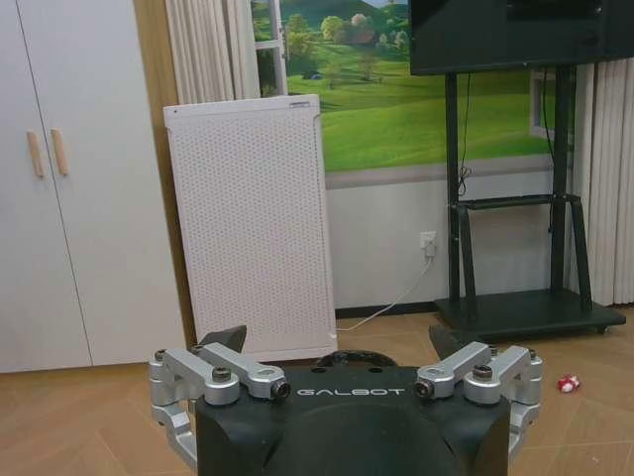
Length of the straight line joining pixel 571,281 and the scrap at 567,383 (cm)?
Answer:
84
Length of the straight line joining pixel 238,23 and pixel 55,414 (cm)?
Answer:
170
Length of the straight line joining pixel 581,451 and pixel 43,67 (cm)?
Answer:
209
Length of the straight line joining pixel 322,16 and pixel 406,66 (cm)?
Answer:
46
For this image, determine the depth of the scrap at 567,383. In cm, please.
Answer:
131
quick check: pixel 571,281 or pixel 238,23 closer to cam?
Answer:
pixel 238,23
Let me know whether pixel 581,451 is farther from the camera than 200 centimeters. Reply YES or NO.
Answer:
NO
